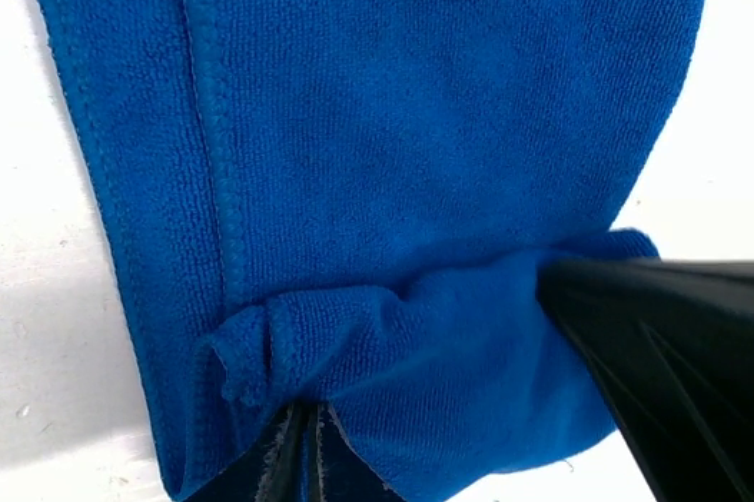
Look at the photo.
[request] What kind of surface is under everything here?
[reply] It is a white surface with some small marks and scuffs.
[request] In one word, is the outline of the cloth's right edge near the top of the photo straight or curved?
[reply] Curved
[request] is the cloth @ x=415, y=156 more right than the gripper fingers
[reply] yes
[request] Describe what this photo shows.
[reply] A blue cloth with stitched edges lies partly folded on a white, slightly scuffed surface. Dark gripper fingers reach in from the bottom and the right, and they appear to be touching or pinching the folded part of the cloth.
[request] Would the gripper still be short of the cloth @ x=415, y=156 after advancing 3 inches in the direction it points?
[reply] no
